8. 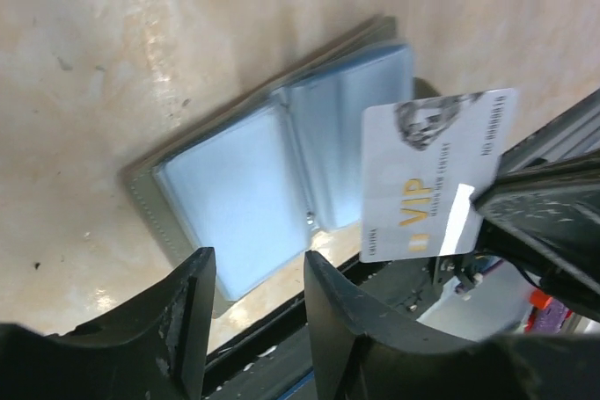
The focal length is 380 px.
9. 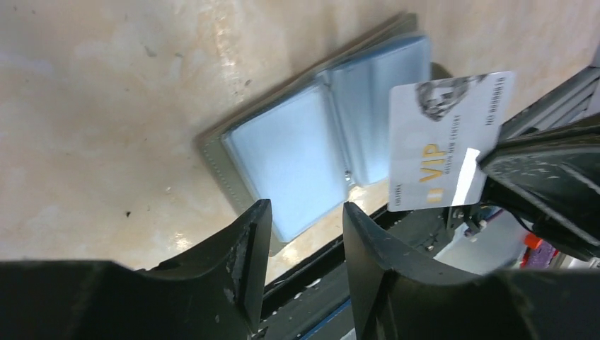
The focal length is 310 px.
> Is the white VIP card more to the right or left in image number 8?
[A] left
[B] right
[B] right
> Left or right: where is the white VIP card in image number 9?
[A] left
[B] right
[B] right
